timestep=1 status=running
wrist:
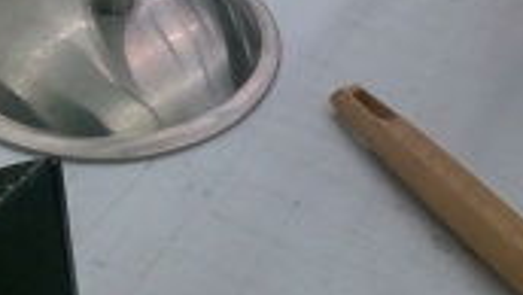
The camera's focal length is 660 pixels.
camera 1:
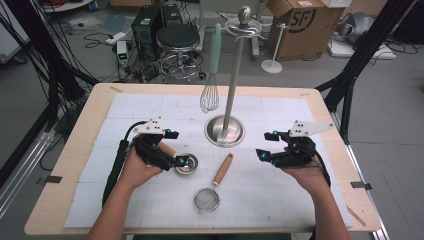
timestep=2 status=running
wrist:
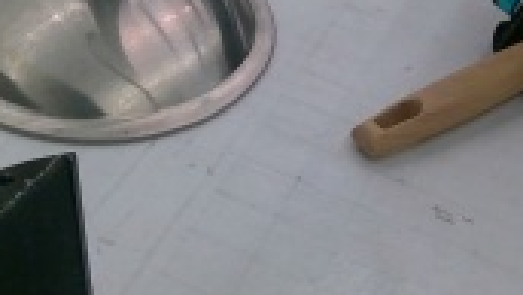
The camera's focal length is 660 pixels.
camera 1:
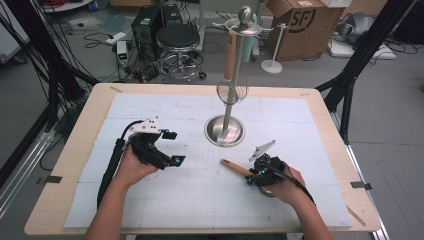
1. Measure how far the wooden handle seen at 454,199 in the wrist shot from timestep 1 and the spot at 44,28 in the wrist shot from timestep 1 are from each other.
7.4 inches
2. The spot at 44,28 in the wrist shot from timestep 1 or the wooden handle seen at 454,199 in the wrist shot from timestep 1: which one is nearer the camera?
the wooden handle seen at 454,199 in the wrist shot from timestep 1
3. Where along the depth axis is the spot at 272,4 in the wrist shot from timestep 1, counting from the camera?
13.1 inches
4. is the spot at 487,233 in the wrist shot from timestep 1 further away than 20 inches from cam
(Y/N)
N
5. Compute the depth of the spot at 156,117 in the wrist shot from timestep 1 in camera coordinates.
10.5 inches
